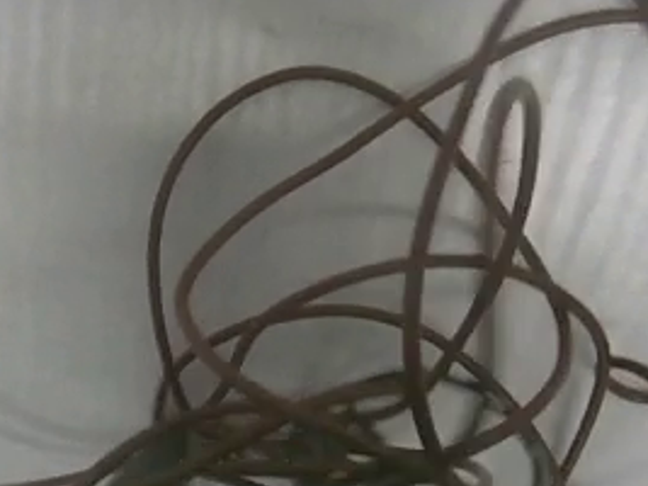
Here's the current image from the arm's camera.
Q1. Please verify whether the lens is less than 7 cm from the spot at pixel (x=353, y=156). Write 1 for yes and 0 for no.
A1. 0

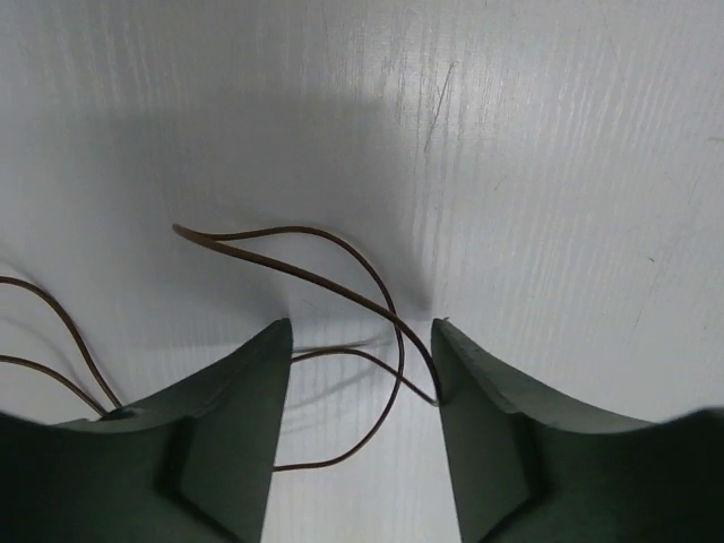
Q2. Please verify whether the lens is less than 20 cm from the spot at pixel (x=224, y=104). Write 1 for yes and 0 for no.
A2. 1

